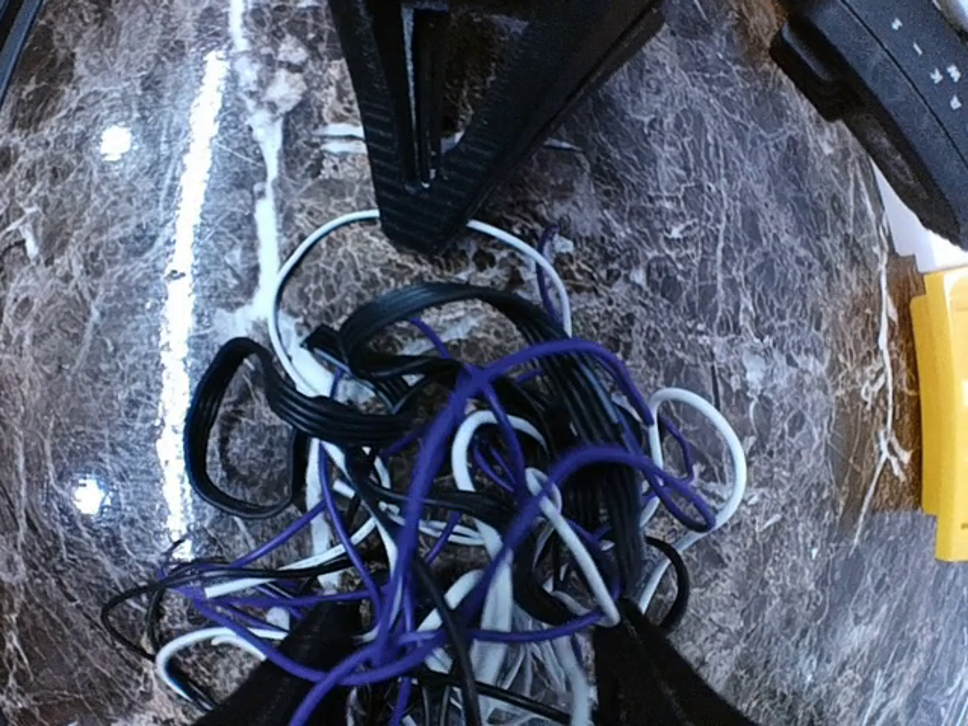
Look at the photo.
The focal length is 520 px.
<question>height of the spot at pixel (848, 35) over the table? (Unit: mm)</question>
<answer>90 mm.</answer>
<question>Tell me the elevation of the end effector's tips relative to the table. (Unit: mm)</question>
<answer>33 mm.</answer>
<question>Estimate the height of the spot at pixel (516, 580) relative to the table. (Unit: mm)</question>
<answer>37 mm.</answer>
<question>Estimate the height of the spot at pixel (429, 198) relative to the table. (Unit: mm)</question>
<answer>22 mm.</answer>
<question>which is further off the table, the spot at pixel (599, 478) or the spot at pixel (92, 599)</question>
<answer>The spot at pixel (599, 478).</answer>
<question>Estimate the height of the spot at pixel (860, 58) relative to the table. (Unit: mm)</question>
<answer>89 mm.</answer>
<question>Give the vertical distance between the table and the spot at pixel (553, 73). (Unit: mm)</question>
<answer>56 mm.</answer>
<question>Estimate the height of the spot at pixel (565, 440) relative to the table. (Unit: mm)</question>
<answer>26 mm.</answer>
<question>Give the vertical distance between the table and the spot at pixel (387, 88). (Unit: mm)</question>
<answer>33 mm.</answer>
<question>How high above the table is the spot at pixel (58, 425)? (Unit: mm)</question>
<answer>0 mm.</answer>
